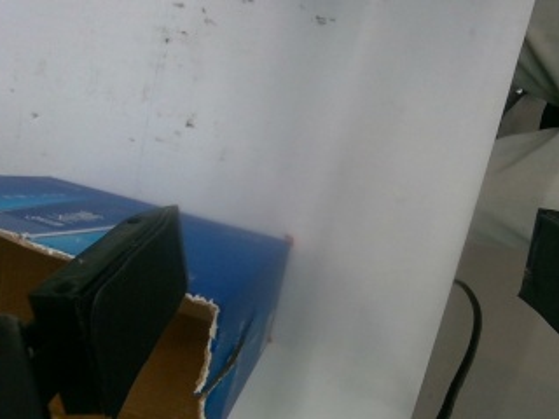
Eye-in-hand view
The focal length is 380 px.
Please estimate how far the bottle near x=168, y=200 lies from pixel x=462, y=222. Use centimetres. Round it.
bottle not visible
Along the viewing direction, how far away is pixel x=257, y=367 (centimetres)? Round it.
35cm
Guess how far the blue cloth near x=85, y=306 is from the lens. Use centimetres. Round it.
not in the image
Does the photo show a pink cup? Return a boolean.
false
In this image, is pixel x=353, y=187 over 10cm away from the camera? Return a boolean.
true
